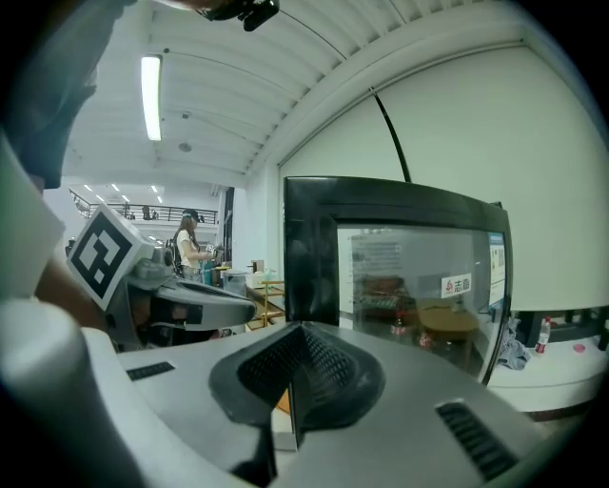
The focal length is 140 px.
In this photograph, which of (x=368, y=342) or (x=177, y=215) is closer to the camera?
(x=368, y=342)

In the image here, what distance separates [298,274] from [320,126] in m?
2.008

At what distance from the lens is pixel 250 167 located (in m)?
2.470

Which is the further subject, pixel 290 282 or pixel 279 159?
pixel 279 159

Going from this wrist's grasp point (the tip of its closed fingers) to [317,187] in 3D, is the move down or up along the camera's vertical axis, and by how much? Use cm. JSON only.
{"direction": "up", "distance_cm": 10.4}

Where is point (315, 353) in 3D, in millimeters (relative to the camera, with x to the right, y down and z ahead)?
(7, 73, 86)

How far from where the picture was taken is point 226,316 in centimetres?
11.9

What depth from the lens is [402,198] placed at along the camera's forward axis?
11.2 cm

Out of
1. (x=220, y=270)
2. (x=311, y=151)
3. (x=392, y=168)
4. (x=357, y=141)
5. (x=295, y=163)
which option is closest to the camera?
(x=392, y=168)

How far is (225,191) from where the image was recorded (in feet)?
19.105

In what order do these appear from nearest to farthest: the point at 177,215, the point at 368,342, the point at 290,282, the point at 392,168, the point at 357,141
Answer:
the point at 368,342, the point at 290,282, the point at 392,168, the point at 357,141, the point at 177,215

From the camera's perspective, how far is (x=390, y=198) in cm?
11.3

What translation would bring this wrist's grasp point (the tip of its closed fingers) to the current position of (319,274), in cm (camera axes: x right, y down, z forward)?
(1.9, -3.0, 1.1)

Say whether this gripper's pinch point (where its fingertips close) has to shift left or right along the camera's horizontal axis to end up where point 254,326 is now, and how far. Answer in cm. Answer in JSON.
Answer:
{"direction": "left", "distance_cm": 64.2}

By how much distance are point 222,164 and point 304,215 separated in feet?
10.346

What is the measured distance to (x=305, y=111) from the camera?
1332 mm

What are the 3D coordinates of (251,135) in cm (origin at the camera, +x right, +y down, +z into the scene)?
(-82.0, -170.6, 183.2)

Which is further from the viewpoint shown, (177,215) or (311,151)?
(177,215)

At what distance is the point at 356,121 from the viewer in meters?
1.125

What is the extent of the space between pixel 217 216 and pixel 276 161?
17.918 feet

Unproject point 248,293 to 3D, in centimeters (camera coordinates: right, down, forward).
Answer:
(-73.0, 61.0, 176.2)

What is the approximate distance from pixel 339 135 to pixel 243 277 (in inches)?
78.97

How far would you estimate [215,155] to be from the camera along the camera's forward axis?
2.087 metres

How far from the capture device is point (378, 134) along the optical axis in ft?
3.210

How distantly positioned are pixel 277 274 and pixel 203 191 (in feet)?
20.899

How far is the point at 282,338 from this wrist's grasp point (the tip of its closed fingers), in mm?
26

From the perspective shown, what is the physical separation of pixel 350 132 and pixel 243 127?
5.060ft
